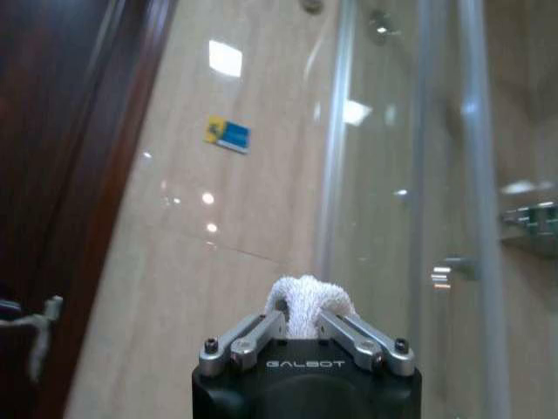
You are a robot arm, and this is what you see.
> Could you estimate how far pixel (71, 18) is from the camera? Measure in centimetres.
Approximately 86.6 cm.
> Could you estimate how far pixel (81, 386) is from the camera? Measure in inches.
Looks like 24.4 in.
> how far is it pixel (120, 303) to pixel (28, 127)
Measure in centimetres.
About 48.3 cm apart.
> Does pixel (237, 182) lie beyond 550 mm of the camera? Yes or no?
Yes.
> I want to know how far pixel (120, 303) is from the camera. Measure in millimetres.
Pixel (120, 303) sits about 670 mm away.
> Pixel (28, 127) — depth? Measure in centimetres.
78.9 cm.
